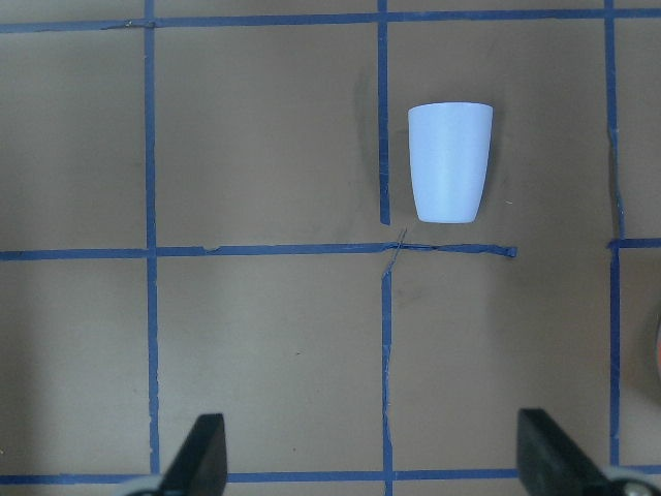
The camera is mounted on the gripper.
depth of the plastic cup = 0.43 m
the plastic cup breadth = 0.07 m
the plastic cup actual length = 0.11 m
